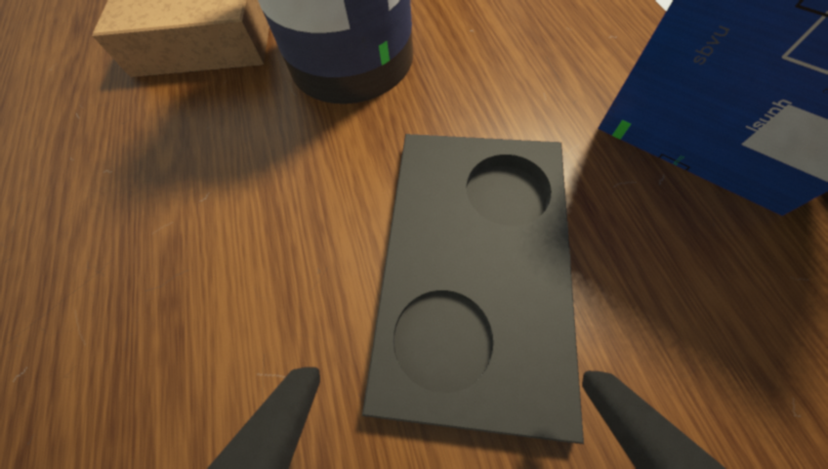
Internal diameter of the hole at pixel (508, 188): 31 mm
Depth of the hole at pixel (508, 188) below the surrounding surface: 7 mm
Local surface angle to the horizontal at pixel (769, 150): 90°
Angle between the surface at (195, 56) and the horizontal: 90°
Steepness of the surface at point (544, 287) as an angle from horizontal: 0°
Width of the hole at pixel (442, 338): 31 mm
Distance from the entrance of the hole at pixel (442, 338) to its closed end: 3 mm
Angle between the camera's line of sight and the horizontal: 65°
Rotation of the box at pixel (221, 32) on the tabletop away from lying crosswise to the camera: 4°
